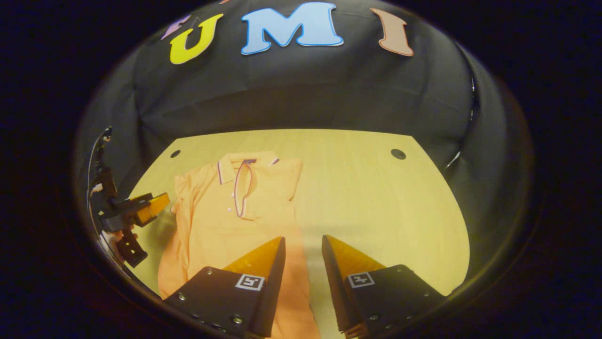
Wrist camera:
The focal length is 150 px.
In camera coordinates, the surface at (239,134) has a depth of 0.542m.
The distance from the camera to the surface at (381,77) is 0.362m.
Going straight from the surface at (297,286) to the surface at (239,134) covers 0.577m.
Along the camera's viewing axis, the surface at (183,119) is 0.491m out.
In the real scene, the surface at (183,119) and the surface at (381,77) are separated by 0.834m, point to point.
Relative to the camera, the surface at (275,159) sits at a depth of 0.398m.
The camera is separated from the surface at (414,149) by 0.425m.
As the crow flies, the surface at (297,67) to the surface at (275,159) is 0.348m.
